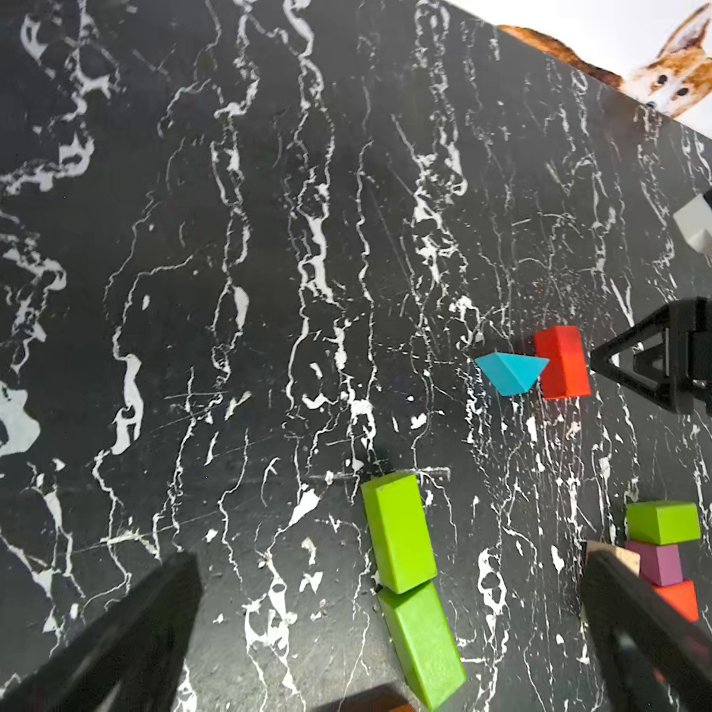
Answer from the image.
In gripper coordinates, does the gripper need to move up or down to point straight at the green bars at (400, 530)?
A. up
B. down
B
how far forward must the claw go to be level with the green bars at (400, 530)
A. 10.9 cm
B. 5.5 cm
A
